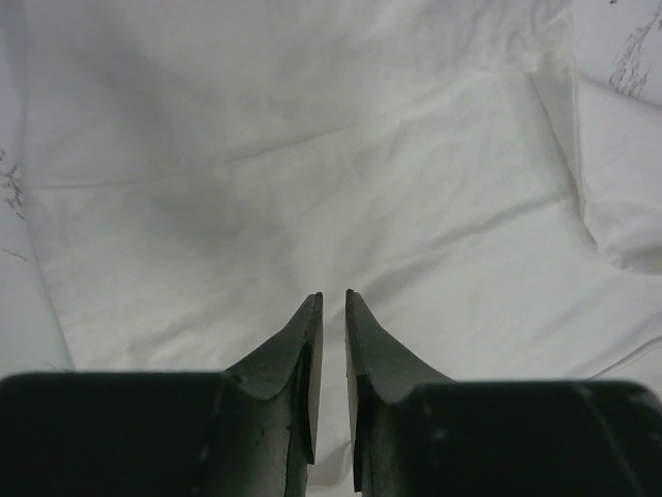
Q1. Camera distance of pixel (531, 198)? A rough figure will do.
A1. I'd estimate 21 cm.

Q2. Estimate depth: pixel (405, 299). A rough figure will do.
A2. Pixel (405, 299) sits about 22 cm away.

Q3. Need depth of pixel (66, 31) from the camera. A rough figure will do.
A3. 13 cm or so.

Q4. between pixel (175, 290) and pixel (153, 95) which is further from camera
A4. I think pixel (175, 290).

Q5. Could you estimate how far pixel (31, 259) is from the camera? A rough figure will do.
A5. Looks like 16 cm.

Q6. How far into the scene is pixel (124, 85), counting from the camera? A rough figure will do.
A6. I'd say 14 cm.

